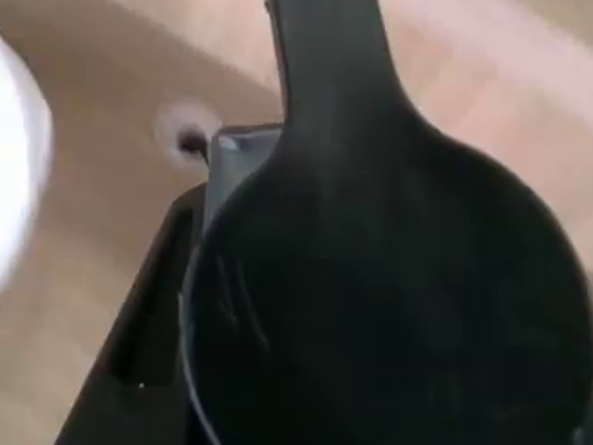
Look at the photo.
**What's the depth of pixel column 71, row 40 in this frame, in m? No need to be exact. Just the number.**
0.45

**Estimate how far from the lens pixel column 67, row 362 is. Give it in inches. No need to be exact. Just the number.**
14

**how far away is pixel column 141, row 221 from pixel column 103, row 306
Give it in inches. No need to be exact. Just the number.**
3

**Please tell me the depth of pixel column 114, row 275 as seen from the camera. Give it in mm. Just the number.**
383

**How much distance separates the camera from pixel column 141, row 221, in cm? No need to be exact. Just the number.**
41

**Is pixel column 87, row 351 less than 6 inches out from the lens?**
Nope

